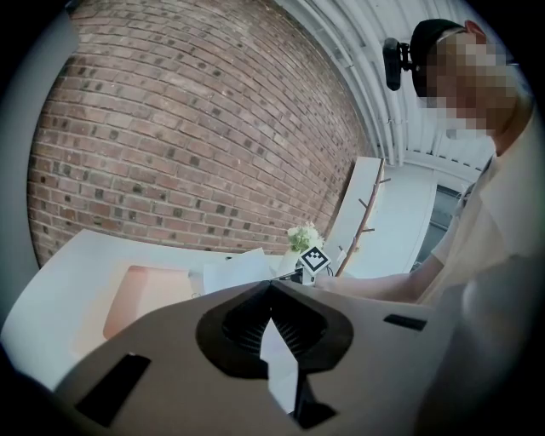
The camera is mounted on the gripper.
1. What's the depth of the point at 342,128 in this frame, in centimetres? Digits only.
98
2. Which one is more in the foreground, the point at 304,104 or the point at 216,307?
point at 216,307
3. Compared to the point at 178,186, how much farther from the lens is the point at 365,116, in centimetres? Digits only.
71
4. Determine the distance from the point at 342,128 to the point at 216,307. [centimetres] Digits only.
148
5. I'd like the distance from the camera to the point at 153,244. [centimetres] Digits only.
46
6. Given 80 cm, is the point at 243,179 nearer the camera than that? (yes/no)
Yes
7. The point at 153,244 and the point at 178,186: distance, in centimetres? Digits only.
29
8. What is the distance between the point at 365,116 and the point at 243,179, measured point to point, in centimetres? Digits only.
187
